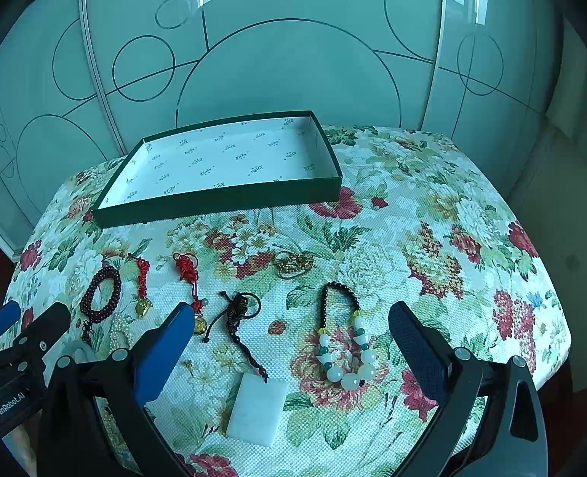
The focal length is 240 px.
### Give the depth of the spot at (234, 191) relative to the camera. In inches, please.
9.4

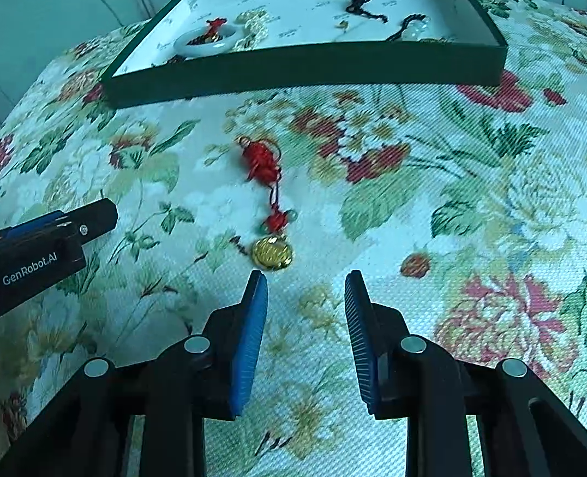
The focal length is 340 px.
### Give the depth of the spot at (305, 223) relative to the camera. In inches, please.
6.7

